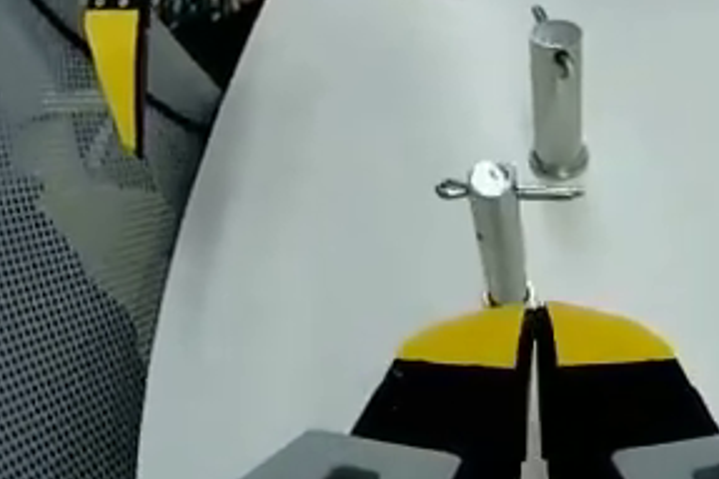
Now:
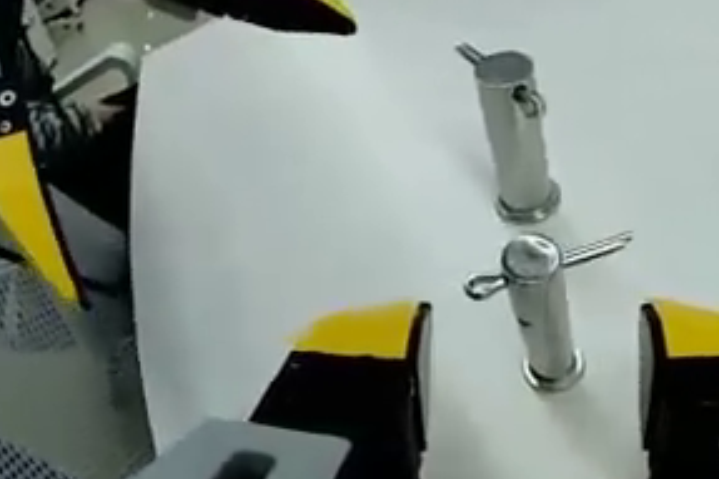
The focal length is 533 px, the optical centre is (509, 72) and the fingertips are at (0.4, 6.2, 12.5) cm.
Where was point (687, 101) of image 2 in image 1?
out of view
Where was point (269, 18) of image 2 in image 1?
out of view
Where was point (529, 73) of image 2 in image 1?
[577, 43]
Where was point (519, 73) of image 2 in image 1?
[567, 40]
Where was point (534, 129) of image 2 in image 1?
[572, 92]
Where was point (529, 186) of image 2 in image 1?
[559, 144]
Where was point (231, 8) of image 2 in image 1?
out of view
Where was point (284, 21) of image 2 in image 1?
out of view
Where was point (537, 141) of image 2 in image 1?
[574, 105]
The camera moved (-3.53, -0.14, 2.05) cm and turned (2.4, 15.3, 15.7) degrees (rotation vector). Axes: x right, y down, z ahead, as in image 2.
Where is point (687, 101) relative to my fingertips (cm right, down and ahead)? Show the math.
In image 1: out of view, so can't triangulate
Estimated depth: about 24.0 cm
Right of the camera: about 8.4 cm
Down from the camera: about 1.4 cm
Offset = (right, down, depth) - fingertips = (8.4, 1.4, 24.0) - (0.4, 6.2, 12.5) = (8.0, -4.8, 11.5) cm
Is that point where the fingertips would close? no
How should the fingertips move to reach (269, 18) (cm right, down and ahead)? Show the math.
In image 1: out of view, so can't triangulate
Estimated depth: about 19.7 cm
Right of the camera: about -9.6 cm
Down from the camera: about -2.1 cm
Offset = (right, down, depth) - fingertips = (-9.6, -2.1, 19.7) - (0.4, 6.2, 12.5) = (-10.0, -8.3, 7.2) cm
Is that point where the fingertips would close? no
